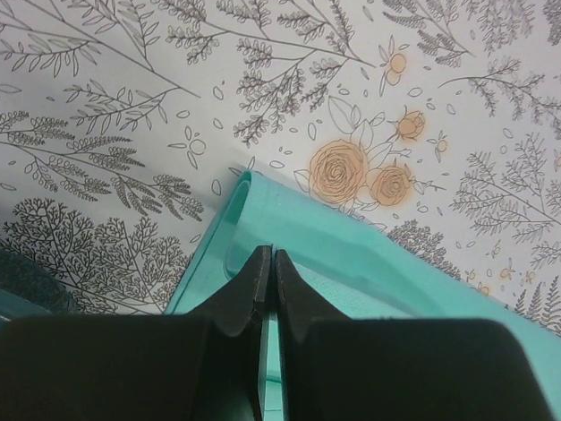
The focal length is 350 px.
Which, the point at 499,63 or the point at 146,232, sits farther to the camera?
the point at 499,63

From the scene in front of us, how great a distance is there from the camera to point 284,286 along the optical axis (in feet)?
0.32

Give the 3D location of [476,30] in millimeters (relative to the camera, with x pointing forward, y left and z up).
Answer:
(215, -120, 110)

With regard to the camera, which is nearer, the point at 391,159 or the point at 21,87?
the point at 21,87

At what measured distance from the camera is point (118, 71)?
0.531ft

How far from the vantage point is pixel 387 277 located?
0.780 feet

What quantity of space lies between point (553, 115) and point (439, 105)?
10.3 cm

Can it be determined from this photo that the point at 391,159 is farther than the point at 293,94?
Yes

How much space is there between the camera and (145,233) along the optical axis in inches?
7.39

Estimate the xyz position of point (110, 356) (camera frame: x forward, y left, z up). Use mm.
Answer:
(31, 15, -13)

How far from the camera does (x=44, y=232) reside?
0.17 meters

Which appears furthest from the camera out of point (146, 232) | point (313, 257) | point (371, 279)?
point (371, 279)

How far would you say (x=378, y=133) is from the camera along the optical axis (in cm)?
21.5

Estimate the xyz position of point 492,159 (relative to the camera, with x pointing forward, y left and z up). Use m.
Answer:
(0.250, -0.151, 0.036)

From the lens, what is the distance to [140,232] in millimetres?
187

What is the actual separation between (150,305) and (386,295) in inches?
5.99

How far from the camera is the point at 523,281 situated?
0.30m

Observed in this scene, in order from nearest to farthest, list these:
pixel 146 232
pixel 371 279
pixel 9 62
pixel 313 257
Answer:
1. pixel 9 62
2. pixel 146 232
3. pixel 313 257
4. pixel 371 279

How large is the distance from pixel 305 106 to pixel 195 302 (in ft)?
0.43

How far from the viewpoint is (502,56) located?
8.94 inches

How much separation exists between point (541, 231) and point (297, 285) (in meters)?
0.28

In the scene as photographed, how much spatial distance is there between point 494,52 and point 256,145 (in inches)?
6.52

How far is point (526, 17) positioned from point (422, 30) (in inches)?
3.06
